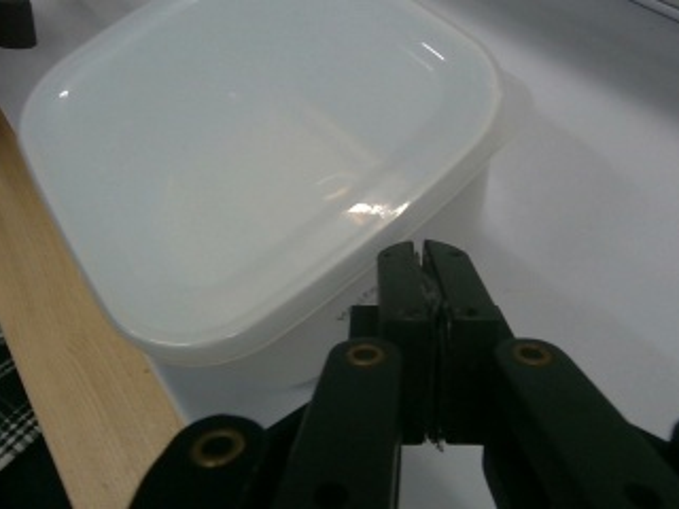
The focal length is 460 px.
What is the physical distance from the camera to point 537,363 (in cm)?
6.7

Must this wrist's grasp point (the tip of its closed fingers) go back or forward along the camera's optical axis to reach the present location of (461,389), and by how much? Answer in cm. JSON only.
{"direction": "back", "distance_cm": 3.3}

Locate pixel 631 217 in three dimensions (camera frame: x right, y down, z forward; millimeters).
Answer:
(102, -13, 152)

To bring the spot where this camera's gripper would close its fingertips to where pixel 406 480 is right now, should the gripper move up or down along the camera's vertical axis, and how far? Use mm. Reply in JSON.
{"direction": "down", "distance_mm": 61}

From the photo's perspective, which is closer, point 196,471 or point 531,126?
point 196,471

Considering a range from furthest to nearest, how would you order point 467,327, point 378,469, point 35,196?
point 35,196 > point 467,327 > point 378,469

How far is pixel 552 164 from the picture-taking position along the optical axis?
169mm

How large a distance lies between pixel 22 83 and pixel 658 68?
1.058 ft

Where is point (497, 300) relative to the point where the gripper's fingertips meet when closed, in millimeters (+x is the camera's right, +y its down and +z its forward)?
(35, 9, 41)

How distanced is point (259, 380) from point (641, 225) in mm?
142

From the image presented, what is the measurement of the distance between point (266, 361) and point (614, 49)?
189mm

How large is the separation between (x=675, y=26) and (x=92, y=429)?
285 millimetres

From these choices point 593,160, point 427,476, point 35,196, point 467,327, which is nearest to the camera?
point 467,327

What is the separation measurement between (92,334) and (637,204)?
22.0 cm

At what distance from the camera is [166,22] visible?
148 millimetres

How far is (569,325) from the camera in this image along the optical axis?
142 millimetres

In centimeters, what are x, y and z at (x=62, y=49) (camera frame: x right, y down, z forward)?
(-15.9, -11.9, 28.0)

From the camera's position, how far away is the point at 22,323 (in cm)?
21.6

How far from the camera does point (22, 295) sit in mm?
223

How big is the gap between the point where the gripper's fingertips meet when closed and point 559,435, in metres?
0.061

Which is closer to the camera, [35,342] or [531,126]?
[531,126]

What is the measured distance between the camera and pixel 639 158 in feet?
0.527

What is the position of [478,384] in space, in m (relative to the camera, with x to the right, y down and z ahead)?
(0.024, 0.022, 0.078)

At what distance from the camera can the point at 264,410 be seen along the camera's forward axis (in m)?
0.155

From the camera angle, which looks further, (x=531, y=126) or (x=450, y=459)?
(x=531, y=126)

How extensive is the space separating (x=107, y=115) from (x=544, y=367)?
133mm

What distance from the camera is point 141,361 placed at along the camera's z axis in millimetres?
189
